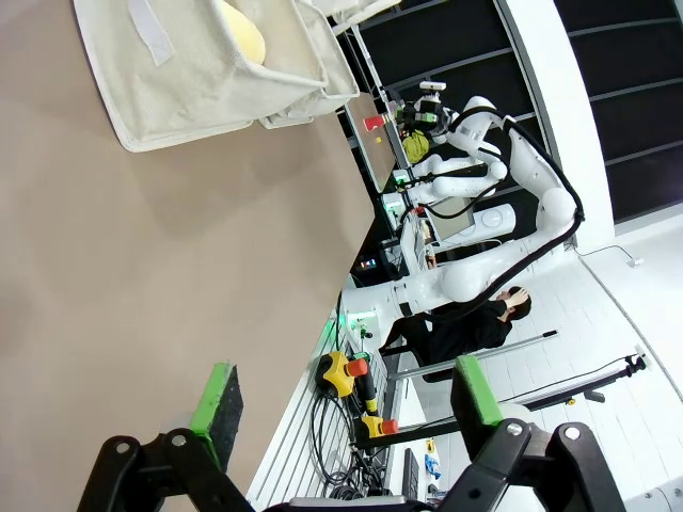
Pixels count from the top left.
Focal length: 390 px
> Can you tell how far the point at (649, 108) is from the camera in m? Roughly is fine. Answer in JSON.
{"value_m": 3.3}
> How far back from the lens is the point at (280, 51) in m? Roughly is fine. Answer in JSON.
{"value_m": 0.5}
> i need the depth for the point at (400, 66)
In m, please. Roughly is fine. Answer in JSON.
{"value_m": 4.3}
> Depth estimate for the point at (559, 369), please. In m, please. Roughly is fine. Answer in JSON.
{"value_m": 2.7}
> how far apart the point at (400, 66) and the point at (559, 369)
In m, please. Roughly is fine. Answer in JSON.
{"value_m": 3.8}
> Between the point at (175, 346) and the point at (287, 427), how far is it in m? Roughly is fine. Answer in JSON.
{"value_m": 0.4}
